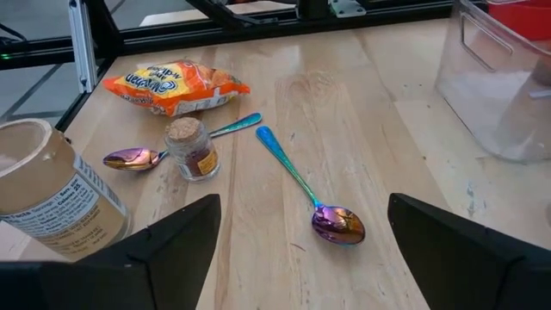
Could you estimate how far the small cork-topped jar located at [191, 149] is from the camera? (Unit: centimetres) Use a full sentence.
The image puts the small cork-topped jar located at [191, 149] at a depth of 25.0 centimeters.
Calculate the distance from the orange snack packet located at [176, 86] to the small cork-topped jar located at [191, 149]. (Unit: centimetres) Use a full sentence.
As the crow flies, the orange snack packet located at [176, 86] to the small cork-topped jar located at [191, 149] is 9.5 centimeters.
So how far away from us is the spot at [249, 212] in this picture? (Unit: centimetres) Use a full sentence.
The z-distance from the camera to the spot at [249, 212] is 24.9 centimeters.
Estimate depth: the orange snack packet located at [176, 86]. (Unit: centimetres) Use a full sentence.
Looking through the camera, the orange snack packet located at [176, 86] is about 30.4 centimeters away.
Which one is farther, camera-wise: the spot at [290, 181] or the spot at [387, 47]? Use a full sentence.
Given the spot at [290, 181] and the spot at [387, 47], the farther one from the lens is the spot at [387, 47].
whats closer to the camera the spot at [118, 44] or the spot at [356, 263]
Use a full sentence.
In the comparison between the spot at [118, 44] and the spot at [356, 263], the closer to the camera is the spot at [356, 263].
